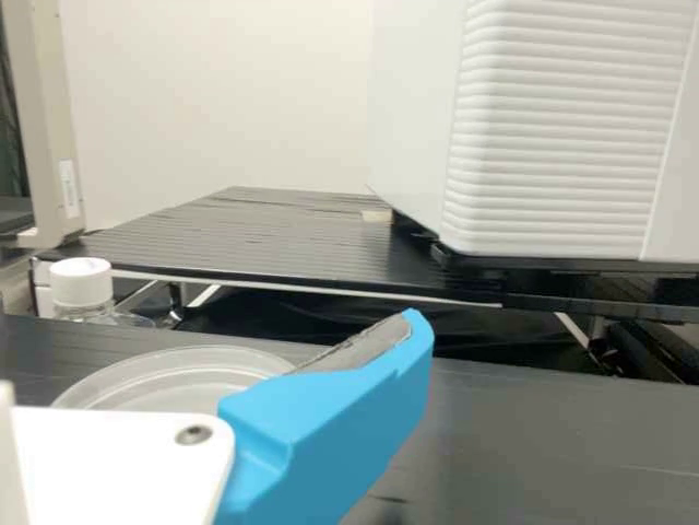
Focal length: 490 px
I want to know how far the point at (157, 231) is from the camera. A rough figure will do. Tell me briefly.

About 548 mm.

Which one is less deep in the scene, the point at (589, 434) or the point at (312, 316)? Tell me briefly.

That's the point at (589, 434).

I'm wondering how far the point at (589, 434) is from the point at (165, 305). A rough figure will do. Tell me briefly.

roughly 632 mm

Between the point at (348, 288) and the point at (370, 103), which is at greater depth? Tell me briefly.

It would be the point at (370, 103).

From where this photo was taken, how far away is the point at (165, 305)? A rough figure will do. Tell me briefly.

720 mm or so.

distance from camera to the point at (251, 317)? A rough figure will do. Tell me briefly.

Estimated at 748 mm.

